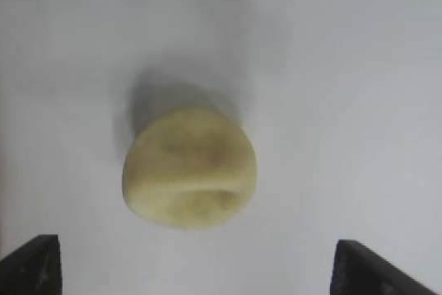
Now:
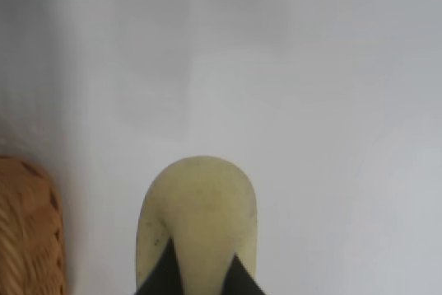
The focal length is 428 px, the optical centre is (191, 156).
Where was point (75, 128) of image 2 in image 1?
out of view
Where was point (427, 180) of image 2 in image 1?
[399, 80]
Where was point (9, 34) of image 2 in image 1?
out of view
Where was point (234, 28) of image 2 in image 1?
out of view
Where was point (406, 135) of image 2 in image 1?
[373, 26]
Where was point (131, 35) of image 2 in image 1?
out of view
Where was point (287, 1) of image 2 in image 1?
out of view
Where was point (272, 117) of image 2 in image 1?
[217, 15]
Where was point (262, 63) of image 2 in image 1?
out of view
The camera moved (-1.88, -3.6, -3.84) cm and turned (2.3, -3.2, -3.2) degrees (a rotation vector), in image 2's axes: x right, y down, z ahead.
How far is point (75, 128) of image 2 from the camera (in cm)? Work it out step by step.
In image 1: out of view, so can't triangulate
Depth by eye ≈ 27.5 cm
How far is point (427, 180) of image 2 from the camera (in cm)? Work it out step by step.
In image 1: (399, 80)
Lens distortion: small
Corrected for the turn = (399, 80) rotated by (-2.3, 3.2, 3.2) degrees = (432, 108)
Disparity in y = 108 − 180 = -72 px
Pixels from centre = 108 − 156 = -48 px
Depth = (focal length × move down − pixels from centre × move ahead) / disparity = (428 × (-3.6) − (-48) × (-3.84)) / (-72) = (-1540.8 − 184.32) / (-72) = -1725.12 / (-72) = 24.0 cm
